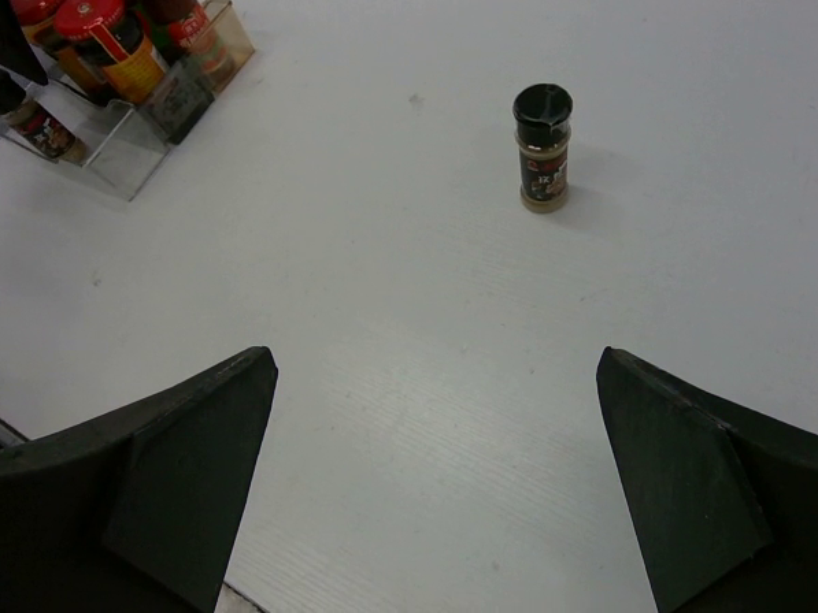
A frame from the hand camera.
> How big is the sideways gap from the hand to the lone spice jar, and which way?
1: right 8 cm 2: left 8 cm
1
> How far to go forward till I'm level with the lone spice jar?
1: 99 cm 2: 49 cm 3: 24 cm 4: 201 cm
3
